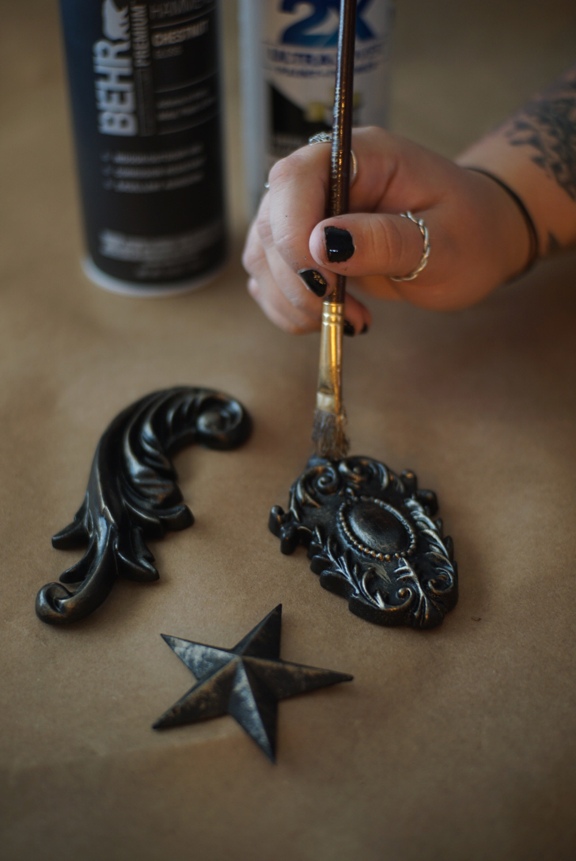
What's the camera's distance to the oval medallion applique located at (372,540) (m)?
0.424

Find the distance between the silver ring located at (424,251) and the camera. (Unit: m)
0.467

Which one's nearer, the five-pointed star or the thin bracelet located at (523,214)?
five-pointed star

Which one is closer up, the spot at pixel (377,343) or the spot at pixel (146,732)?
spot at pixel (146,732)

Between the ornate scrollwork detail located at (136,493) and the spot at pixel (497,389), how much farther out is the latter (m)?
0.068

